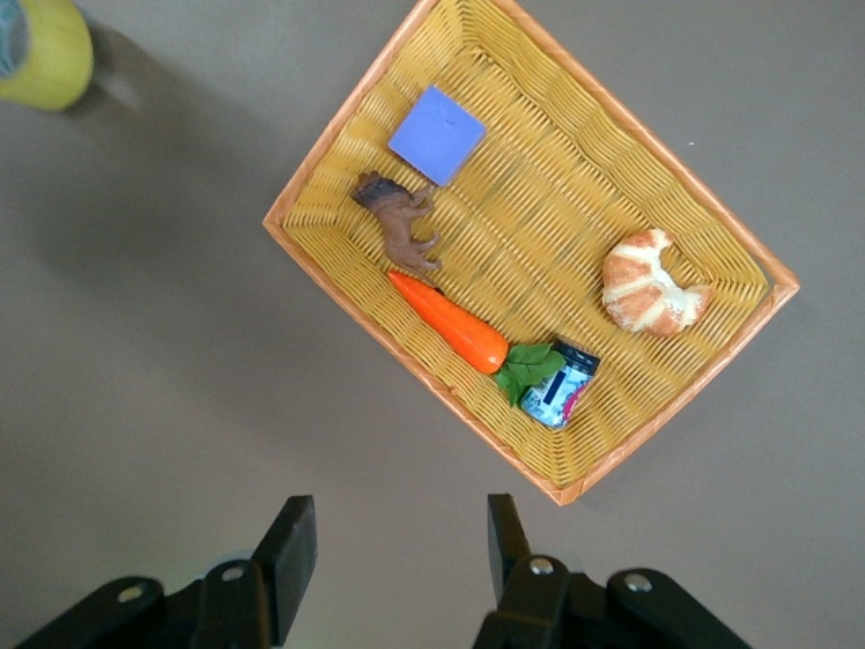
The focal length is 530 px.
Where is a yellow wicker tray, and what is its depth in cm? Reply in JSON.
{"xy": [565, 176], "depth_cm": 49.1}
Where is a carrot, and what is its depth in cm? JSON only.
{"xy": [473, 338], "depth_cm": 50.0}
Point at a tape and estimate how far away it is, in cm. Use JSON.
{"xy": [46, 46], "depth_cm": 46.9}
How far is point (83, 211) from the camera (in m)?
0.566
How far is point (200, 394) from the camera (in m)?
0.585
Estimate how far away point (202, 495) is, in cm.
60.8
